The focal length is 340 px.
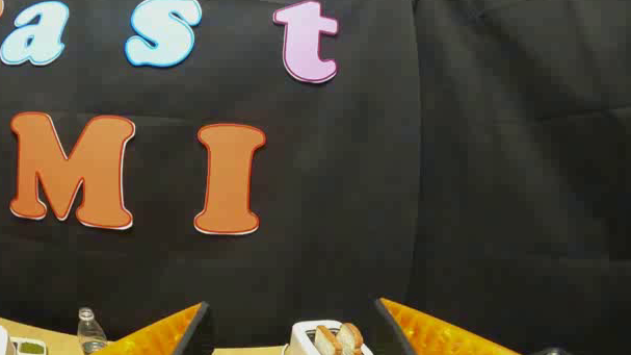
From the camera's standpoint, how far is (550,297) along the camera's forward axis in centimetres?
54.7

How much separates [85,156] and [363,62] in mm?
798

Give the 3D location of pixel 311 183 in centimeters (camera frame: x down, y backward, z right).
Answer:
(1.9, -86.8, -1.0)

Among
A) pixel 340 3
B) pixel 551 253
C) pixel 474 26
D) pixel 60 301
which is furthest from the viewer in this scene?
pixel 340 3

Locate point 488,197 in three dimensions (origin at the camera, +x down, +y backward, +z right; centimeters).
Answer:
(6.1, -74.2, 42.7)

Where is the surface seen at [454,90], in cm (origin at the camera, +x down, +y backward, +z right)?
(-27.3, -85.6, 40.1)

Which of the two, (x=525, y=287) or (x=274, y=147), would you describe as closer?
(x=525, y=287)

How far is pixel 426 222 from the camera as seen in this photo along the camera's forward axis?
0.90 metres

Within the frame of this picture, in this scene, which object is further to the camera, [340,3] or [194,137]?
[340,3]

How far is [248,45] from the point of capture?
787 mm

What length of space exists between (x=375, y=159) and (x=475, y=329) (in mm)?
598

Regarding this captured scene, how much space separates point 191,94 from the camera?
744mm

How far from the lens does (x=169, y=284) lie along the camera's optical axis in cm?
75.8

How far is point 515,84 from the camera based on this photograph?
0.69 meters

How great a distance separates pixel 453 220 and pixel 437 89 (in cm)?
43.2

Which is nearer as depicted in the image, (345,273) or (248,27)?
(248,27)

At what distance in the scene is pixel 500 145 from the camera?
724mm

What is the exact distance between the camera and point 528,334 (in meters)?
0.56

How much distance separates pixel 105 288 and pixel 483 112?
111.1cm

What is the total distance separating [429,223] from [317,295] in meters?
0.39

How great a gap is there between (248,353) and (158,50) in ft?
2.98

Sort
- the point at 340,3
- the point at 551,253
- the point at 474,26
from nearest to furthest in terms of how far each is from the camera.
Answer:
1. the point at 551,253
2. the point at 474,26
3. the point at 340,3

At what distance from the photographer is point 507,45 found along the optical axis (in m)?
0.69
